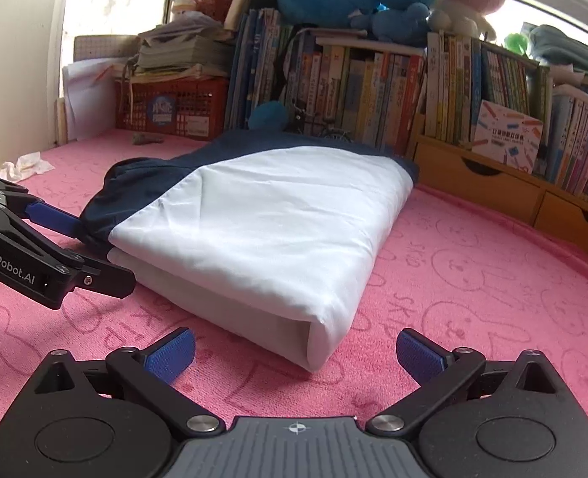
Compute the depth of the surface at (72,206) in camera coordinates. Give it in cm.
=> Approximately 29.4cm.
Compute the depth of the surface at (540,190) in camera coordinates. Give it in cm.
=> Approximately 39.6cm.
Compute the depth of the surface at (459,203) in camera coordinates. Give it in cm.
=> Approximately 44.9cm.
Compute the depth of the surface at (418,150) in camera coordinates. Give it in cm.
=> Approximately 47.7cm.
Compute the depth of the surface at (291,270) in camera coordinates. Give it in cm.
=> Approximately 16.0cm.
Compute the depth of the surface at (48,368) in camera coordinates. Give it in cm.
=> Approximately 6.3cm.
